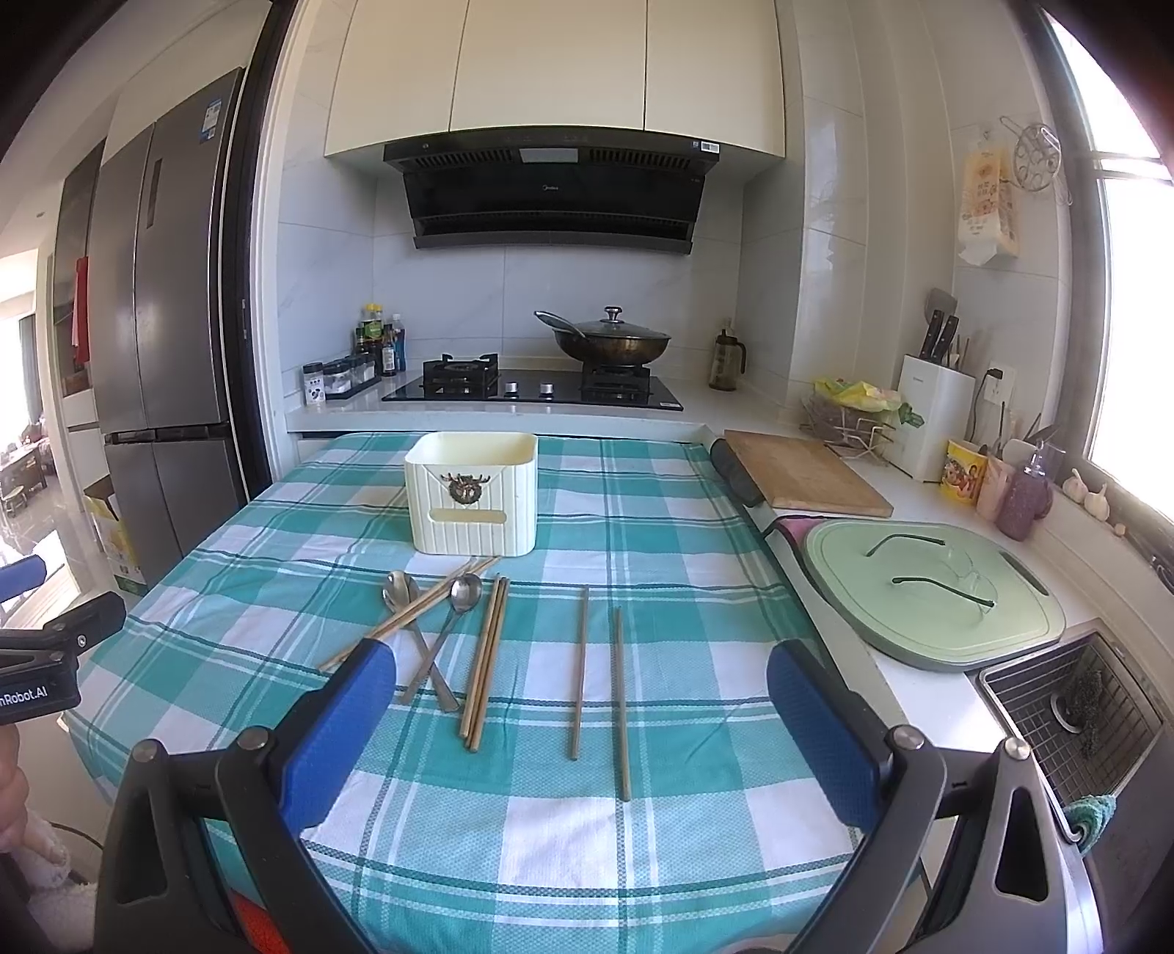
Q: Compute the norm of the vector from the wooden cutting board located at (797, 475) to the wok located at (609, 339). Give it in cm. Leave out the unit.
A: 59.5
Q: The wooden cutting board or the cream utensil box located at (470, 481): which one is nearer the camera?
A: cream utensil box
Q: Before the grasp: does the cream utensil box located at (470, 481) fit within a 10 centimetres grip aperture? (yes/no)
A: No
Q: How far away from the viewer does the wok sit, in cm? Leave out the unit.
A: 104.3
